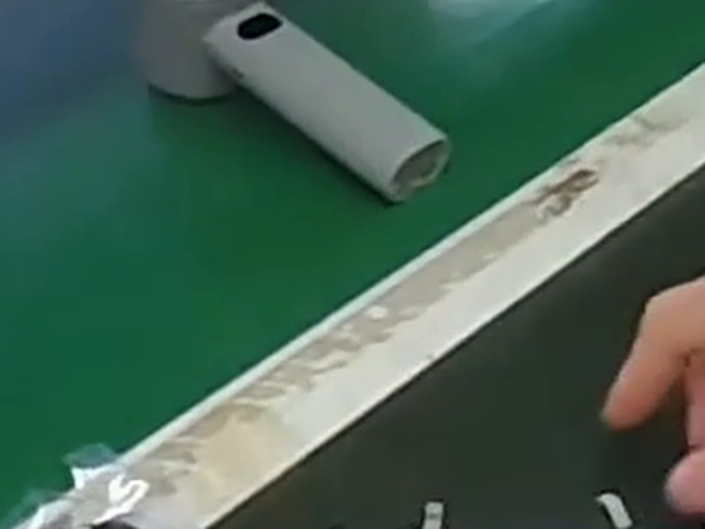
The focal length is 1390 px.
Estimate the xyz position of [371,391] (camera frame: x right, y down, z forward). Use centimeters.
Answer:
(0.6, 4.0, 43.8)

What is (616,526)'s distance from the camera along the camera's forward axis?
1.309 ft

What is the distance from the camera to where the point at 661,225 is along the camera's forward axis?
500mm

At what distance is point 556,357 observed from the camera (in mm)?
460

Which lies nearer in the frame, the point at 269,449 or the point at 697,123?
the point at 269,449

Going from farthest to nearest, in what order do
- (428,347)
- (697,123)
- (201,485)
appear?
(697,123), (428,347), (201,485)

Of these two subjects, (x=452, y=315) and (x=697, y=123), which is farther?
(x=697, y=123)

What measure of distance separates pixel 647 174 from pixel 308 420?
0.556 feet

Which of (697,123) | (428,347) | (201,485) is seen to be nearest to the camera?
(201,485)

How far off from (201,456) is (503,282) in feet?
0.409

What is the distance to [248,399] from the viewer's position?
0.436 meters

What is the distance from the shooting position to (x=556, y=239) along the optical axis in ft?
1.609

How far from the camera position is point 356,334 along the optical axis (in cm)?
45.7

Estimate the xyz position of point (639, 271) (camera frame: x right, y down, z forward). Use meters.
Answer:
(0.098, 0.002, 0.482)

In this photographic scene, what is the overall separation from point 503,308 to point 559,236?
42 millimetres

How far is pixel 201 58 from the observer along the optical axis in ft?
1.878

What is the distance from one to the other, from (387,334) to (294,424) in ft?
0.159

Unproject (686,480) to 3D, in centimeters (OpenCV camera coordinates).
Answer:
(8.9, 5.8, 37.8)

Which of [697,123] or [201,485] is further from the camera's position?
[697,123]

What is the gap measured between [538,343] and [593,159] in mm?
99

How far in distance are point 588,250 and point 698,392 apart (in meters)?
0.089

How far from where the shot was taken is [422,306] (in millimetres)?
465

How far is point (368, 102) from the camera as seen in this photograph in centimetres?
51.9
